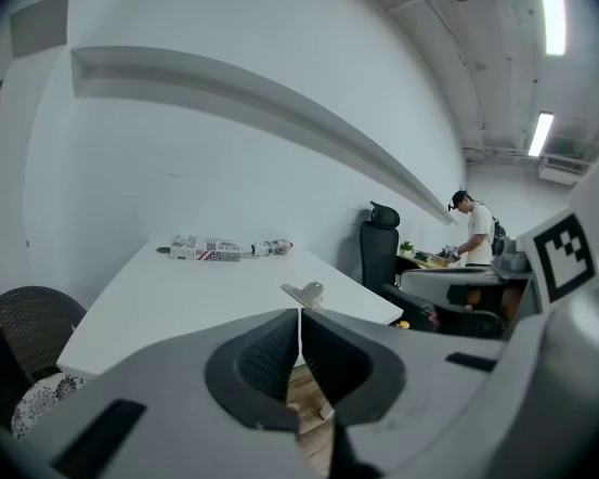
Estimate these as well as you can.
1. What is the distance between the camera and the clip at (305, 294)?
18.5 inches
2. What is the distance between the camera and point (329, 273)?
27.2 inches
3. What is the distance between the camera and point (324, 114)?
25.9 inches
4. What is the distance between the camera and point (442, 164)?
62.1 inches
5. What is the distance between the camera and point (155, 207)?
20.7 inches
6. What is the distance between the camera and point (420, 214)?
70.1 inches
